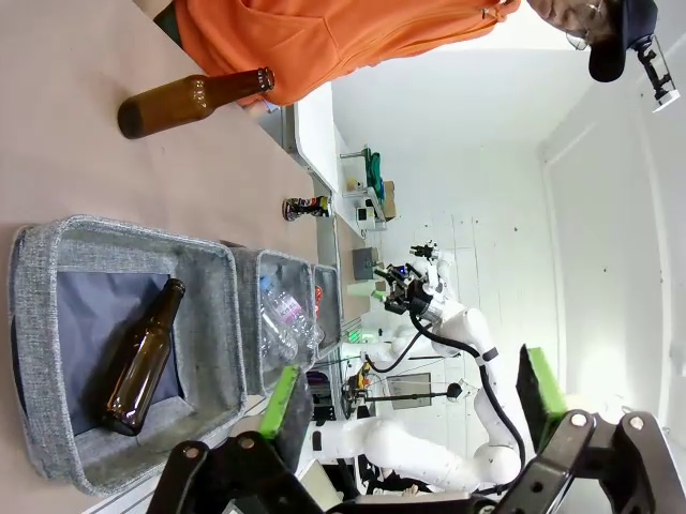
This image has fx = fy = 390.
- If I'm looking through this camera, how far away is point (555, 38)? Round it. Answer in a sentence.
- The camera sees point (555, 38) at a depth of 71 in.
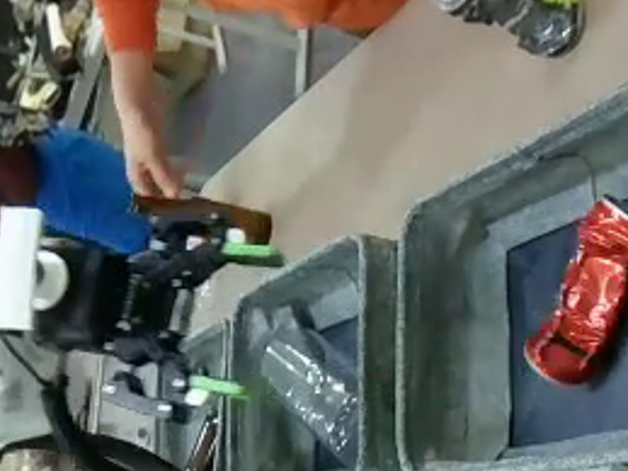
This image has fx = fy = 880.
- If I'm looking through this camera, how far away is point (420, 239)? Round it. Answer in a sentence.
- The camera sees point (420, 239) at a depth of 27 in.
